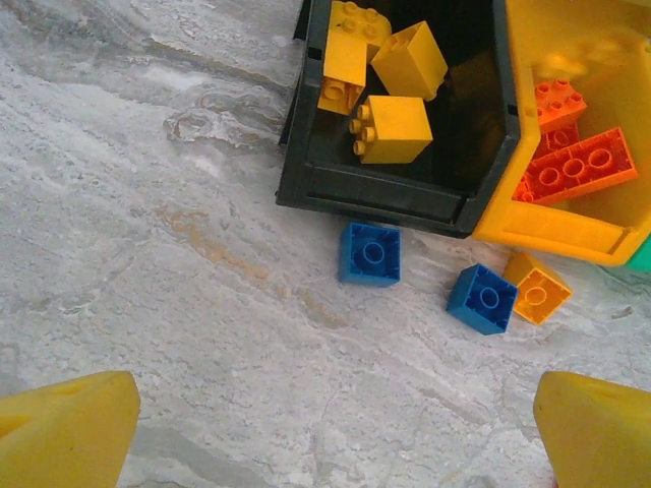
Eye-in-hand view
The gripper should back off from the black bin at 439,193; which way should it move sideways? Left
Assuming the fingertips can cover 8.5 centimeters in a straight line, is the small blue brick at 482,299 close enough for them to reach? No
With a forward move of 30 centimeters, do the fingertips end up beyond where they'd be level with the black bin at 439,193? Yes
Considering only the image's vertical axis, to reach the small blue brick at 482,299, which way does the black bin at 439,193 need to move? Down
